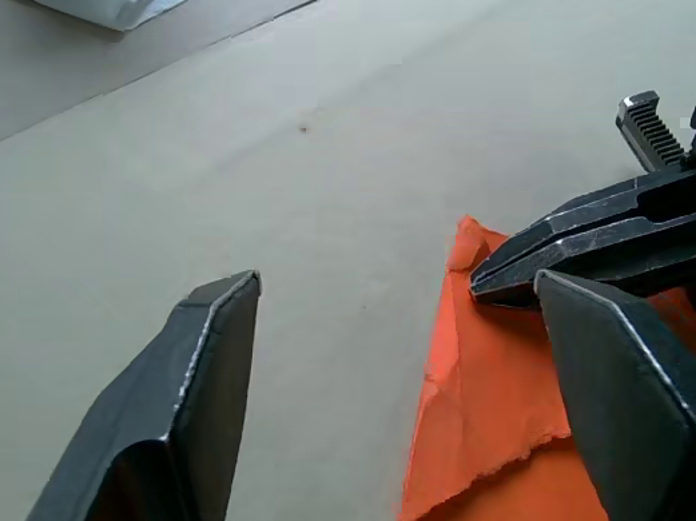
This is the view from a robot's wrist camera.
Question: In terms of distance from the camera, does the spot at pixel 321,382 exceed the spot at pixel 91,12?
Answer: Nope

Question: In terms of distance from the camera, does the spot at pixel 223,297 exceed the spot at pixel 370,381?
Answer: Nope

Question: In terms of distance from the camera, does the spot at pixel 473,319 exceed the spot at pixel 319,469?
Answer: Yep

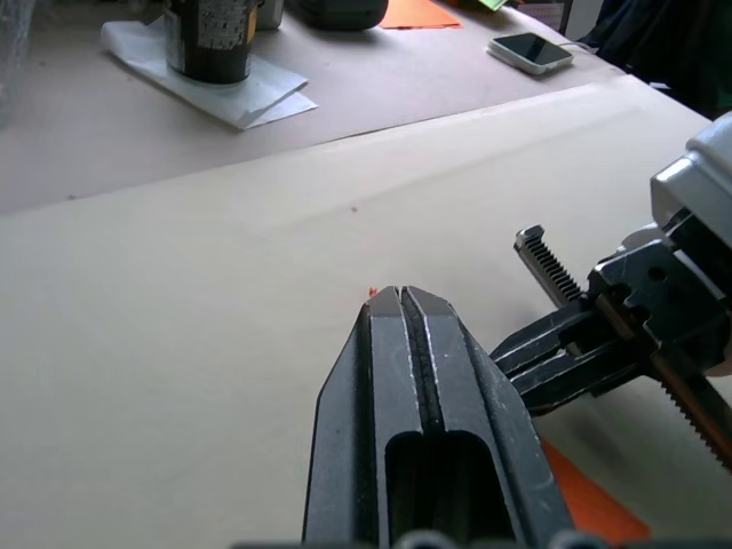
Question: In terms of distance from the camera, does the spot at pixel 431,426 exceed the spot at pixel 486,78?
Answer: Nope

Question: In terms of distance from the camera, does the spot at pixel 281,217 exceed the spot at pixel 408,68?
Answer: Nope

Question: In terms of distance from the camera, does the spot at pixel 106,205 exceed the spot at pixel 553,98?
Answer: Nope

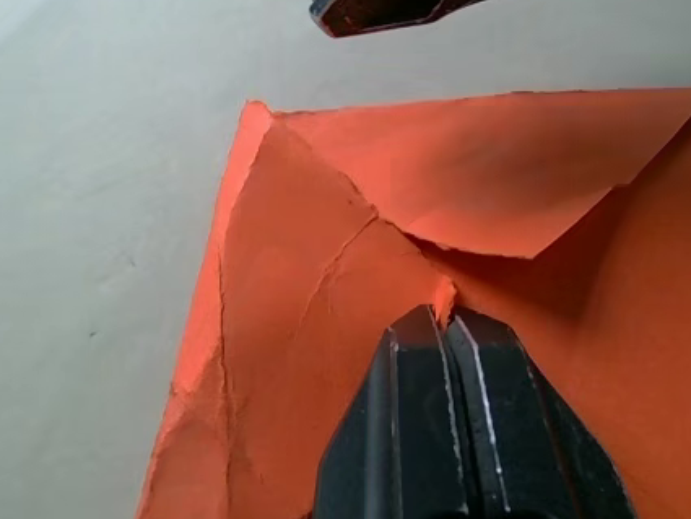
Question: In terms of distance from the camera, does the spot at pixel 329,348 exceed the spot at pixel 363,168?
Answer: Nope

